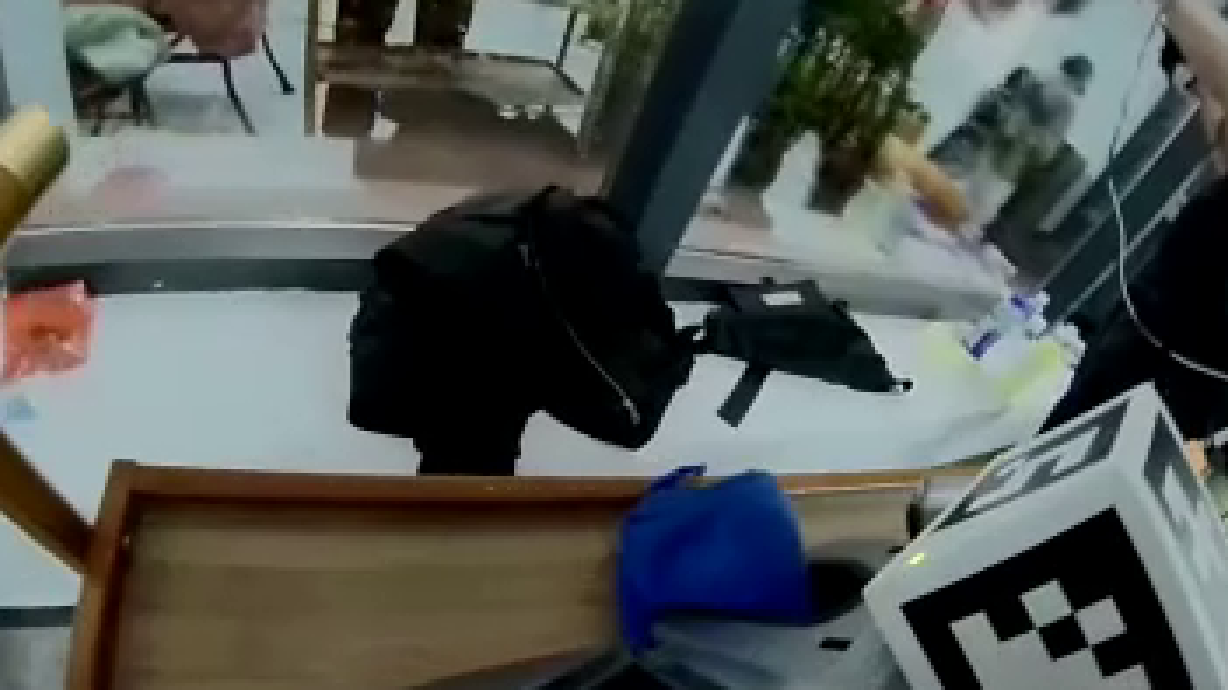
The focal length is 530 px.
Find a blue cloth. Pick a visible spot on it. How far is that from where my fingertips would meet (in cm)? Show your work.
Where the fingertips would meet: pixel (658, 638), depth: about 11.0 cm
Blue cloth: pixel (722, 548), depth: about 19.9 cm
Forward = object depth - fingertip depth = 19.9 - 11.0 = 8.9 cm
Right of the fingertips: about 3.1 cm
Down from the fingertips: about 0.6 cm
Distance = sqrt(forward^2 + right^2 + down^2) = sqrt(8.9^2 + 3.1^2 + 0.6^2) = 9.4 cm
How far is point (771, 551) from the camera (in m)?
0.196
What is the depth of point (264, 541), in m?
0.186
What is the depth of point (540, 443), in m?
0.599
